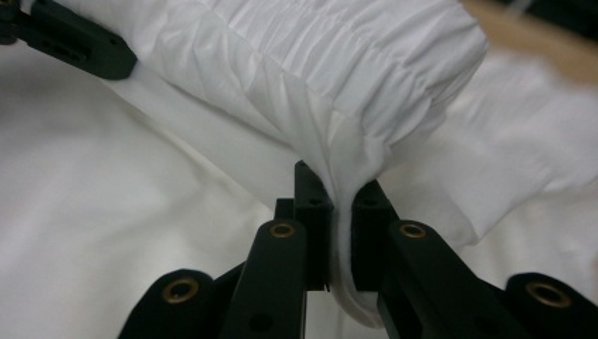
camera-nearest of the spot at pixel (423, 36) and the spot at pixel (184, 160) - the spot at pixel (423, 36)
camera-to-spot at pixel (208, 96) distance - 5.0 inches
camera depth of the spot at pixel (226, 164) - 5.6 inches
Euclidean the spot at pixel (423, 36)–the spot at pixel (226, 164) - 3.8 inches
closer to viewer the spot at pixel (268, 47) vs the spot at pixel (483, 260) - the spot at pixel (268, 47)
